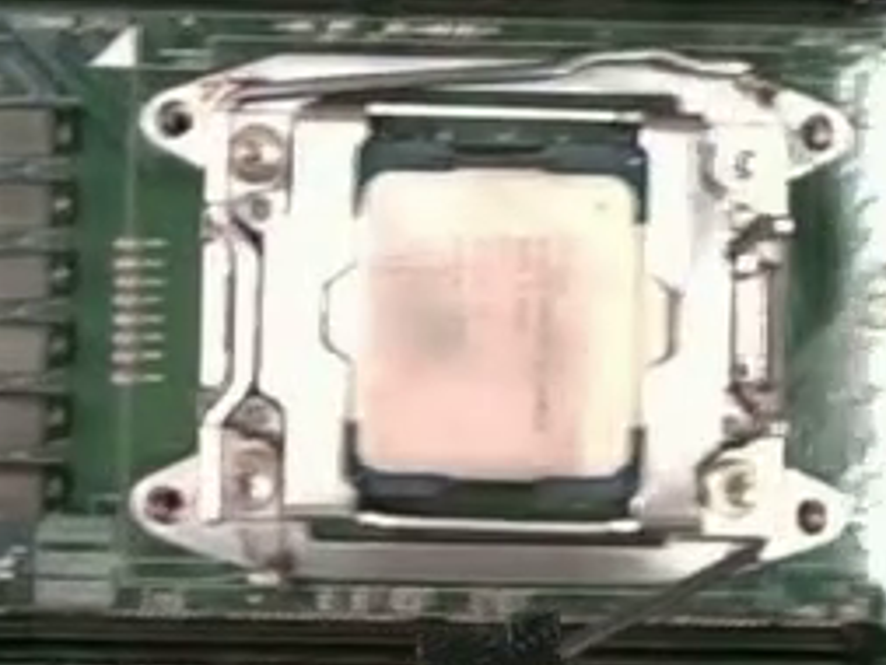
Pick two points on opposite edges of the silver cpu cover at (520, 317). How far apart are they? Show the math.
Physical span ≈ 8.1 cm
Endpoints: (204, 312), (775, 322)
Span in the image = √((775 - 204)² + (322 - 312)²) = 571 px
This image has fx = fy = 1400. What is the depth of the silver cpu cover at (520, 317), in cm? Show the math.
Depth = focal length × physical span / span in the image = 1400 × 8.1 / 571 = 19.9 cm
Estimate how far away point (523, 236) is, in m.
0.196
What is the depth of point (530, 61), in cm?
20.3
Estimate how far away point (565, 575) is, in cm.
20.0
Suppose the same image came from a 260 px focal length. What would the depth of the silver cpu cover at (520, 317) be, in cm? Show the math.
Depth = focal length × physical span / span in the image = 260 × 8.1 / 571 = 3.7 cm
